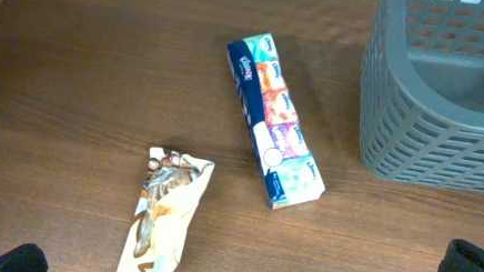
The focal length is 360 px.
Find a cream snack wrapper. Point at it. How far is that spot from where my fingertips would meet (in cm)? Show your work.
Where the fingertips would meet: at (257, 264), depth: about 9.5 cm
Cream snack wrapper: at (179, 173), depth: about 47.9 cm
Forward = object depth - fingertip depth = 47.9 - 9.5 = 38.4 cm
Right of the fingertips: about -10.8 cm
Down from the fingertips: about 1.6 cm
Straight-line distance = sqrt(forward^2 + right^2 + down^2) = sqrt(38.4^2 + (-10.8)^2 + 1.6^2) = 39.9 cm
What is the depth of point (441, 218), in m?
0.513
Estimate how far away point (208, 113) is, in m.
0.579
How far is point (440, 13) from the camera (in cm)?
52.5
